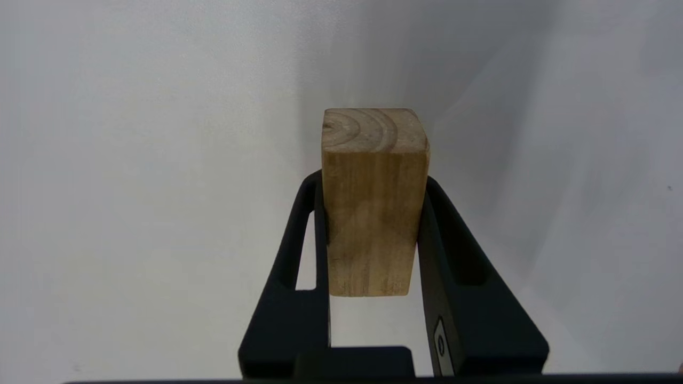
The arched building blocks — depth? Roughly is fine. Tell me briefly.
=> The arched building blocks has a depth from the camera of 0.10 m.
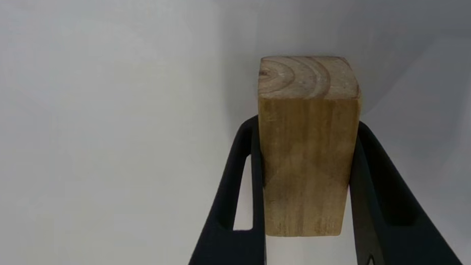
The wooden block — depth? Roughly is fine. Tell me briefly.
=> The wooden block has a depth from the camera of 0.10 m.
